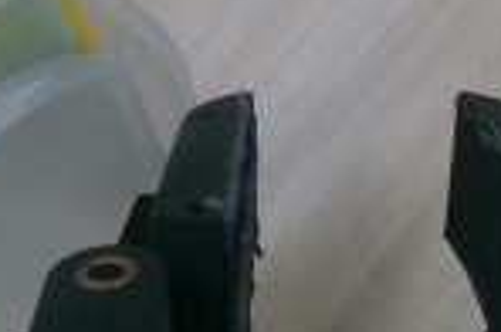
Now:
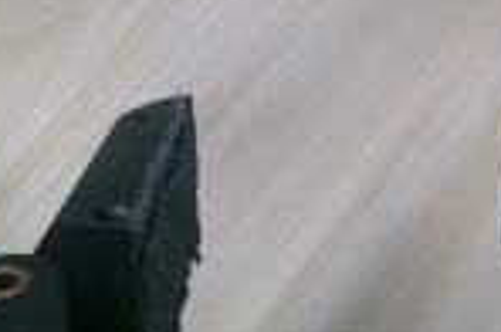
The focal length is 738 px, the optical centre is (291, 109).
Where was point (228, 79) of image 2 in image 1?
[409, 12]
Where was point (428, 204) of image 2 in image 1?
out of view
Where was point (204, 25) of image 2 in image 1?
out of view
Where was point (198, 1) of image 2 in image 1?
out of view
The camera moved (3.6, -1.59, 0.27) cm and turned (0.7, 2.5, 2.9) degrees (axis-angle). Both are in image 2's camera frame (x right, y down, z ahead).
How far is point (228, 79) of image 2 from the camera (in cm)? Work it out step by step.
Same point in image 1: (409, 12)
Lens distortion: small
Without the rotation = (409, 12) rotated by (-0.7, -2.5, -2.9) degrees = (371, 17)
Disparity in x = 371 - 228 = 143 px
Pixels from centre = 371 - 291 = 80 px
Depth = (focal length * move right - pixels from centre * move ahead) / disparity = (738 * 3.6 - 80 * 0.27) / 143 = (2656.8 - 21.6) / 143 = 2635.2 / 143 = 18.4 cm
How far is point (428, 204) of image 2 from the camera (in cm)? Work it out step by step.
Same point in image 1: out of view, so can't triangulate
Estimated depth: about 16.2 cm
